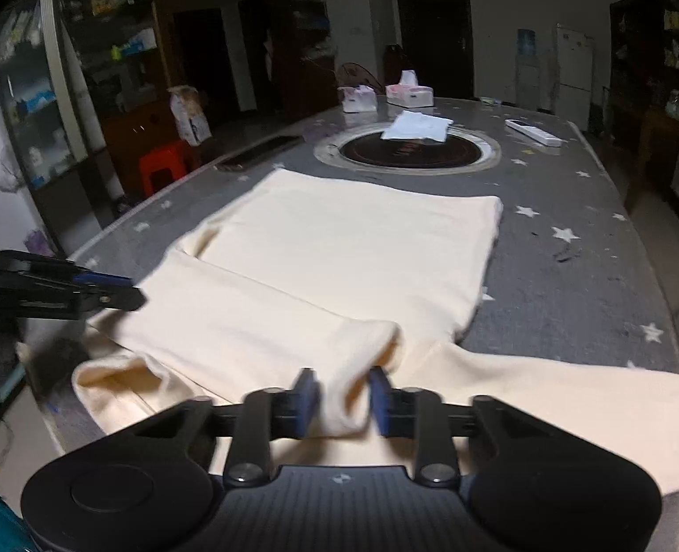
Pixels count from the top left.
From where the picture was taken, the sleeve cuff seen at (364, 357) is about 0.157 m away.
Between point (368, 30) and point (202, 315), the one that lies farther from the camera is point (368, 30).
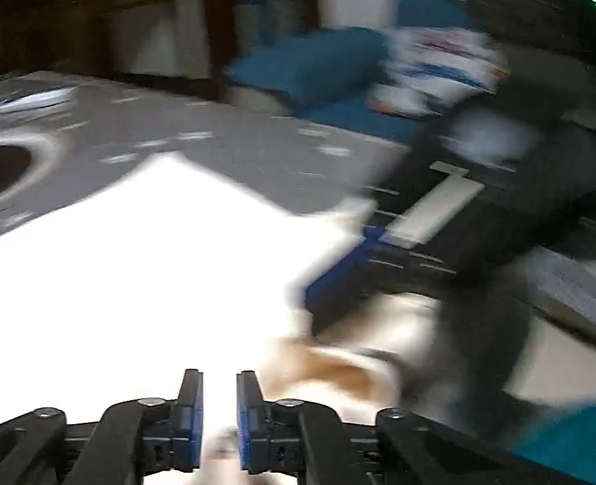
From where the picture was taken, the garment seen at (100, 289) is about 0.305 m away.
Between point (241, 334) and point (358, 8), the one that lies farther from the camera is point (358, 8).
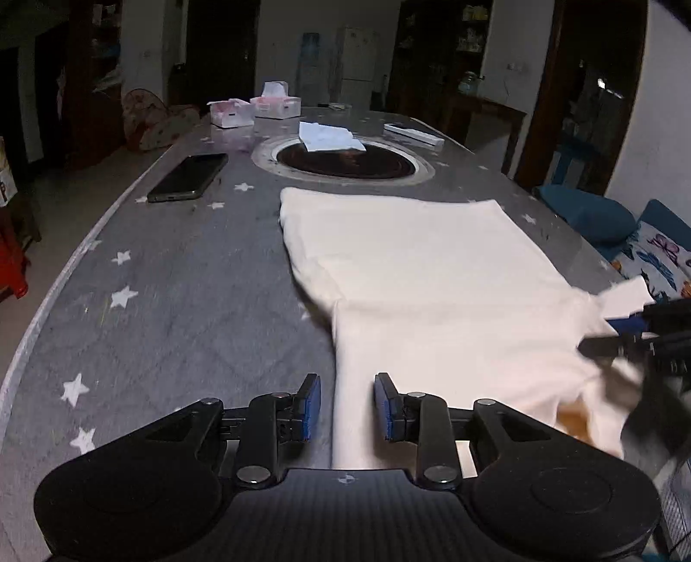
From where the picture was taken, the white cloth seen at (330, 136) is about 0.595 m away.
Between point (461, 131) and the black phone seen at (189, 177), the one that lies farther from the camera is point (461, 131).
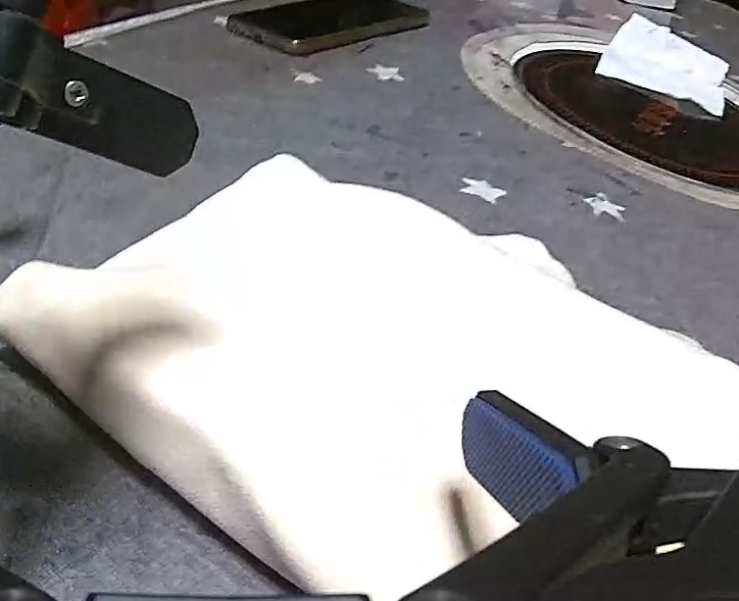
From where the picture was taken, the grey star-patterned desk seen at (717, 317) is about 0.309 m away.
Between the dark smartphone seen at (325, 23) and the crumpled tissue seen at (664, 62), the one that lies farther from the camera is the crumpled tissue.
